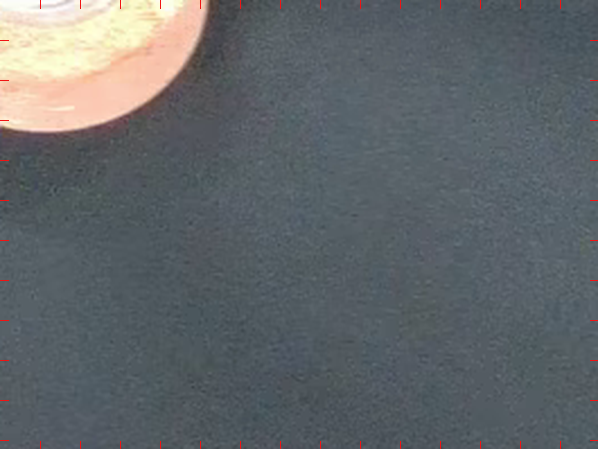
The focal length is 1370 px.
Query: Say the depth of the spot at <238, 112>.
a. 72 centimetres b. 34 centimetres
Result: b
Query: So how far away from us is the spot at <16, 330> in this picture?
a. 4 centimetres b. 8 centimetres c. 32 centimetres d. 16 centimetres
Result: c
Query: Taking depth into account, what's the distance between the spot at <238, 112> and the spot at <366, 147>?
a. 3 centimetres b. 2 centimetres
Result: a
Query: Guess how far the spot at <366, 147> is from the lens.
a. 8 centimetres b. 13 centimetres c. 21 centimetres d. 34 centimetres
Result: d
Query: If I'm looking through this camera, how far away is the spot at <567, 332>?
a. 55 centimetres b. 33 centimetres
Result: b
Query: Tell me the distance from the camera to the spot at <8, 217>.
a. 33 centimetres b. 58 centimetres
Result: a
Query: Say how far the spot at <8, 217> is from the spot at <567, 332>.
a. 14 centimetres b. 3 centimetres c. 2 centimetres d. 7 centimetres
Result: a
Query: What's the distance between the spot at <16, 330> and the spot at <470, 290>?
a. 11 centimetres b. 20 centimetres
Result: a
